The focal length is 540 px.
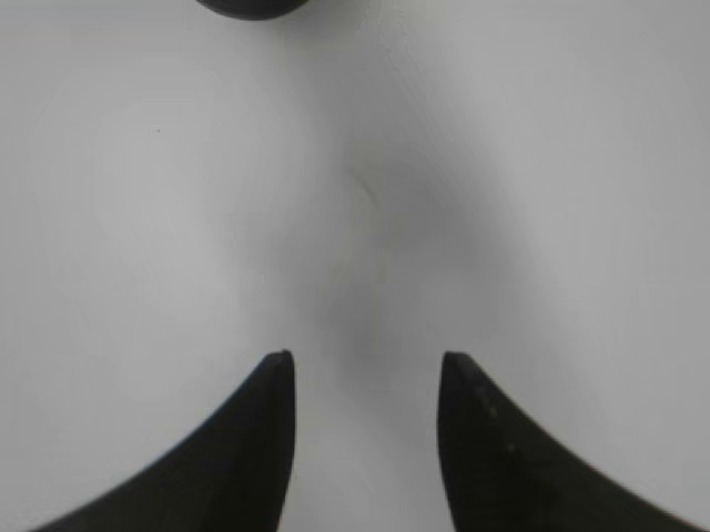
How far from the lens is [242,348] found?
264 millimetres

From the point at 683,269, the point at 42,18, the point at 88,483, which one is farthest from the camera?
the point at 683,269

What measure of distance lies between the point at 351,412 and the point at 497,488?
0.205m

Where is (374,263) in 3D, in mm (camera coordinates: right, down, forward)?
(9, 8, 266)

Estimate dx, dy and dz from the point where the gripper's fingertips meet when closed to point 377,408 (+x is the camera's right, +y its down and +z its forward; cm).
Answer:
(0.9, 5.0, 15.6)

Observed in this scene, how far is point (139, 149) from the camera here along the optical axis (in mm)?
246

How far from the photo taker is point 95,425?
261 mm

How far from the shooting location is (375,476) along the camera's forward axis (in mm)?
281

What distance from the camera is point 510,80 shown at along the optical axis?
0.261 metres

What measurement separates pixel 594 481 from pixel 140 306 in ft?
0.741

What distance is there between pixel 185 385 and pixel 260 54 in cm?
15.9

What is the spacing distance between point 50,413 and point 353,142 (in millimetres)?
191

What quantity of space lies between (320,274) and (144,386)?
0.323 feet

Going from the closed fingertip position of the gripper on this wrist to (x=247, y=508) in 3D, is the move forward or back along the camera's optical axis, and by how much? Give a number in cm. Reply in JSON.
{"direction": "back", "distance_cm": 4.2}

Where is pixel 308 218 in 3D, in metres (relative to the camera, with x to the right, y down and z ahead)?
(-0.022, -0.013, 0.259)

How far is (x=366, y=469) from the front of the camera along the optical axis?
28.0 cm

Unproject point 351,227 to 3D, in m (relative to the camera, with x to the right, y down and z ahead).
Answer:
(-0.002, -0.009, 0.262)

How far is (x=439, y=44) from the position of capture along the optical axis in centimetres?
25.5

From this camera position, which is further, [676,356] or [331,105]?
[676,356]

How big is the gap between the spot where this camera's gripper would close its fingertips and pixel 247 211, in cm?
15.3

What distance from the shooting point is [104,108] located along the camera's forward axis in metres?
0.242

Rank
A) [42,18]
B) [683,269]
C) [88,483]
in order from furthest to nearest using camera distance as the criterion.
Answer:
[683,269] → [88,483] → [42,18]

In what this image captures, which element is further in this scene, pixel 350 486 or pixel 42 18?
pixel 350 486

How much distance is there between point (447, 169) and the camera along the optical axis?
0.264m

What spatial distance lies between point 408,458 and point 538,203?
0.476 feet

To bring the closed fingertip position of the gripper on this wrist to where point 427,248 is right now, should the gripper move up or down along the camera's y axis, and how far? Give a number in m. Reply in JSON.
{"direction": "up", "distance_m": 0.031}

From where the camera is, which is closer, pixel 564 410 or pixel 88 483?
pixel 88 483
